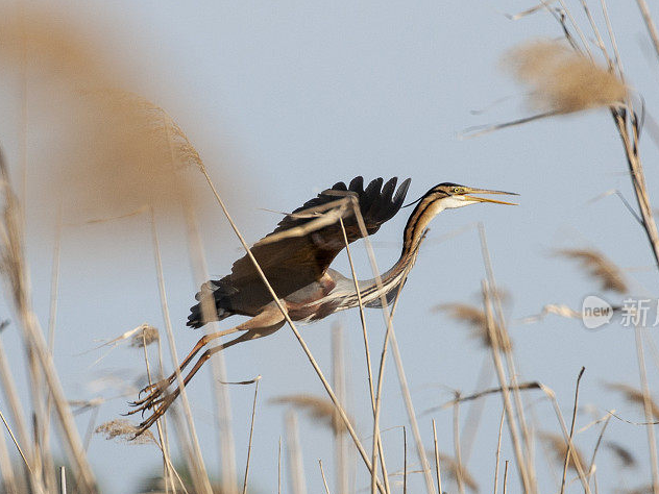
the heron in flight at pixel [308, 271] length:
0.97m.
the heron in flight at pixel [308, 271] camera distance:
2.74m.
